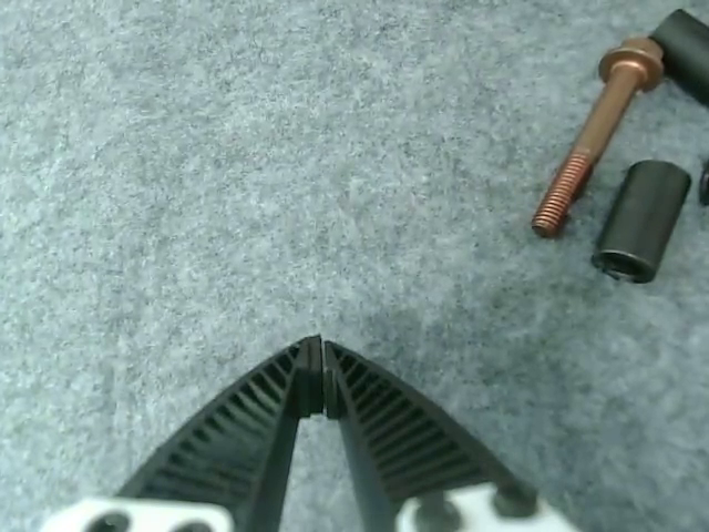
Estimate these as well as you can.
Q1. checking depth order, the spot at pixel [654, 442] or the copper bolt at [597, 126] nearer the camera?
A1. spot at pixel [654, 442]

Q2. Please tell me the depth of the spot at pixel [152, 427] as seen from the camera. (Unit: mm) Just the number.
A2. 164

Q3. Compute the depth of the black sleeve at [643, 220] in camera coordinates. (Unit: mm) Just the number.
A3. 147

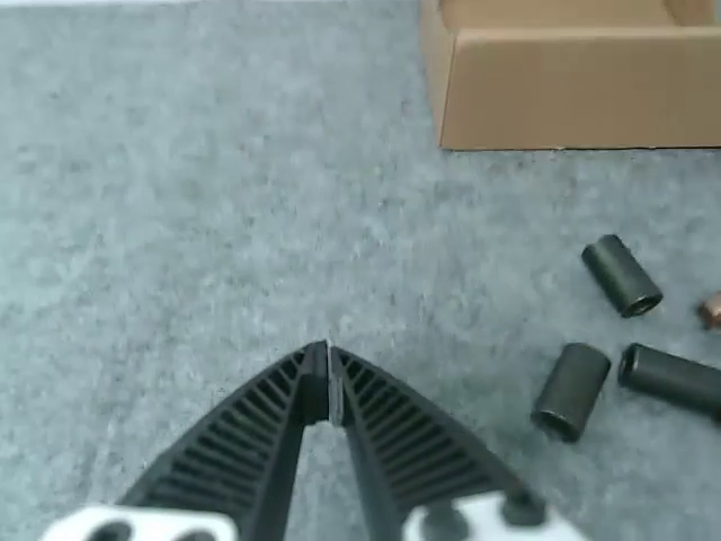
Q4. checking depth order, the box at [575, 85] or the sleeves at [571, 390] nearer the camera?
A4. sleeves

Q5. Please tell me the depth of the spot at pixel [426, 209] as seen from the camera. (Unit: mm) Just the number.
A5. 263

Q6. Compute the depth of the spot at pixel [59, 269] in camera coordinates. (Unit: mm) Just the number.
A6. 241

